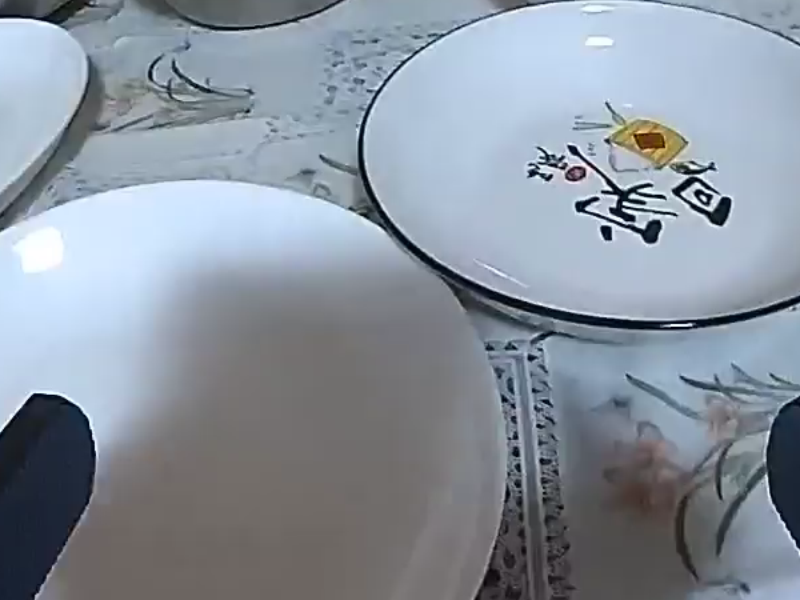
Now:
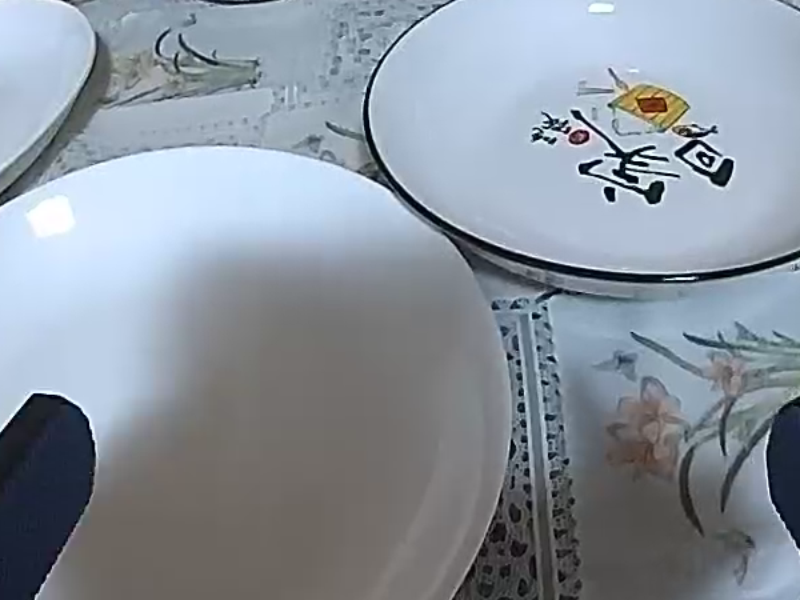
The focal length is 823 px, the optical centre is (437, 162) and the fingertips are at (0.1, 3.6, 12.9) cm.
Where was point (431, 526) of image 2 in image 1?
[426, 570]
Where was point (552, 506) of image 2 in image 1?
[547, 551]
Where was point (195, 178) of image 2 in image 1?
[186, 212]
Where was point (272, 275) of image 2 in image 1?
[267, 310]
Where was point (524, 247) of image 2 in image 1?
[518, 290]
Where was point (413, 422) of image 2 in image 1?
[407, 466]
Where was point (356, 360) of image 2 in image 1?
[350, 400]
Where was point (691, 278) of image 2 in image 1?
[688, 324]
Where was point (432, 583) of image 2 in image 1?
out of view
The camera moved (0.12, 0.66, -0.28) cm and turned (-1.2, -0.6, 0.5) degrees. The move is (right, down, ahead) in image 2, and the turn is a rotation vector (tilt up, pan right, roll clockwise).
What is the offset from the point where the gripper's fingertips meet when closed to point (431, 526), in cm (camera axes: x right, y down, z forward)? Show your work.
Match in image 1: (426, 570)
Lens distortion: too large to triangulate
Estimated depth ≈ 16.3 cm
Right of the camera ≈ -0.1 cm
Down from the camera ≈ 7.7 cm
From the fingertips = (right, down, depth) − fingertips = (-0.1, 7.7, 16.3) − (0.1, 3.6, 12.9) = (-0.2, 4.1, 3.4) cm
Between the fingers? no
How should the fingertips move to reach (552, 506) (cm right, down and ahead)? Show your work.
Match in image 1: (547, 551)
Lens distortion: too large to triangulate
Estimated depth ≈ 18.9 cm
Right of the camera ≈ 2.8 cm
Down from the camera ≈ 8.5 cm
From the fingertips = (right, down, depth) − fingertips = (2.8, 8.5, 18.9) − (0.1, 3.6, 12.9) = (2.7, 4.9, 6.0) cm
Between the fingers? no
